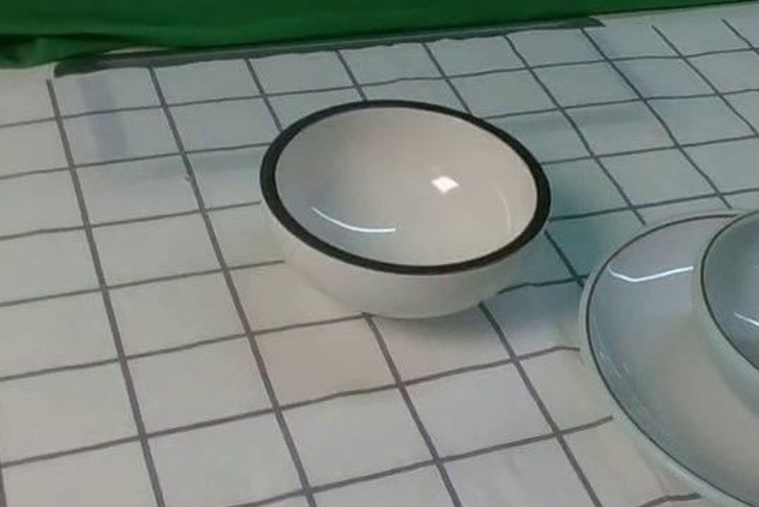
the bowl at column 401, row 187 camera distance: 0.531 m
the bowl at column 401, row 187_width: 0.108 m
